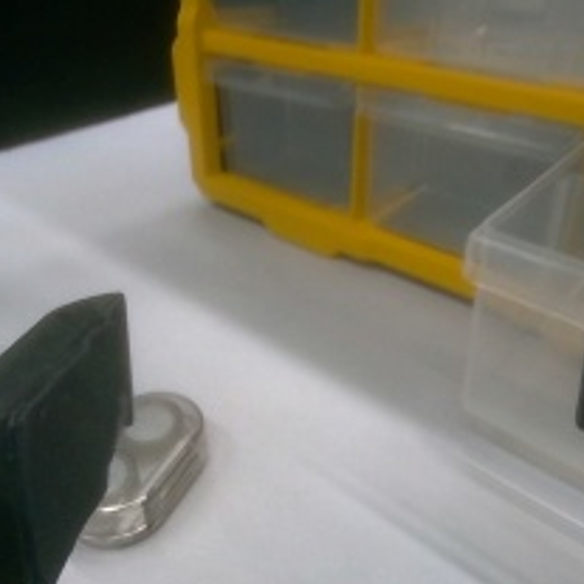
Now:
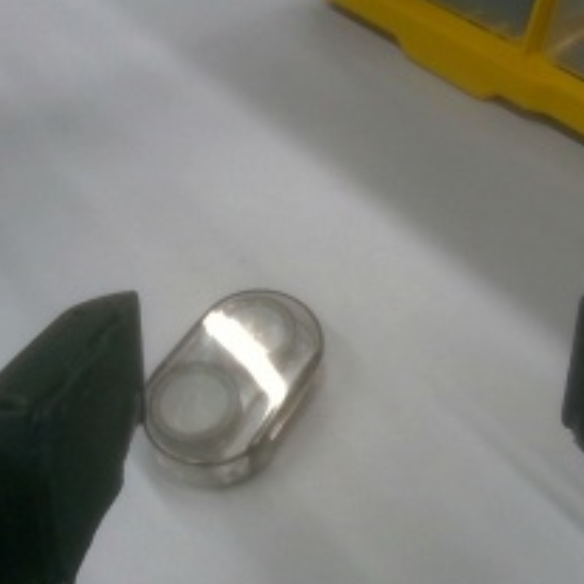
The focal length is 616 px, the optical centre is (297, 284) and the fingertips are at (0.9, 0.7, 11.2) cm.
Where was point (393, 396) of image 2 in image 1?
[267, 465]
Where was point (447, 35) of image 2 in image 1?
[297, 214]
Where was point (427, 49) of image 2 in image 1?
[285, 226]
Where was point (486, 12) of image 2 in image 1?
[325, 198]
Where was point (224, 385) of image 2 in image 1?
[124, 461]
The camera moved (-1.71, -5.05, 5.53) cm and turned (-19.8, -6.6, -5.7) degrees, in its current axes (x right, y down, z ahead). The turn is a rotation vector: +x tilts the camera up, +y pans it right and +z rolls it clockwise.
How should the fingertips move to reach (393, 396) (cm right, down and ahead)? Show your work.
In image 1: (267, 465)
Lens distortion: small
Corrected for the turn = (267, 465) rotated by (19.8, 6.6, 5.7) degrees = (332, 247)
Parallax in y = 247 - 396 = -149 px
Pixels from centre = 247 - 284 = -37 px
Depth = (focal length * move down - pixels from centre * move ahead) / parallax = (616 * (-5.05) - (-37) * 5.53) / (-149) = (-3110.8 - (-204.61)) / (-149) = -2906.19 / (-149) = 19.5 cm
Right of the camera = (x - centre x) * depth / focal length = (393 - 297) * 19.5 / 616 = 3.0 cm
Down from the camera = (y - centre y) * depth / focal length = (396 - 284) * 19.5 / 616 = 3.5 cm
Offset = (right, down, depth) - fingertips = (3.0, 3.5, 19.5) - (0.9, 0.7, 11.2) = (2.1, 2.8, 8.3) cm
Would closing now pinch that exact spot? no
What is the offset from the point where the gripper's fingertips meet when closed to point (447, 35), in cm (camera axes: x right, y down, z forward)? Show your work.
In image 1: (297, 214)
Lens distortion: small
Corrected for the turn = (297, 214) rotated by (19.8, 6.6, 5.7) degrees = (392, -17)
Parallax in x = 392 - 447 = -55 px
Pixels from centre = 392 - 297 = 95 px
Depth = (focal length * move right - pixels from centre * move ahead) / parallax = (616 * (-1.71) - 95 * 5.53) / (-55) = (-1053.36 - 525.35) / (-55) = -1578.71 / (-55) = 28.7 cm
Right of the camera = (x - centre x) * depth / focal length = (447 - 297) * 28.7 / 616 = 7.0 cm
Down from the camera = (y - centre y) * depth / focal length = (35 - 284) * 28.7 / 616 = -11.6 cm
Offset = (right, down, depth) - fingertips = (7.0, -11.6, 28.7) - (0.9, 0.7, 11.2) = (6.1, -12.3, 17.5) cm
Would closing now pinch that exact spot? no
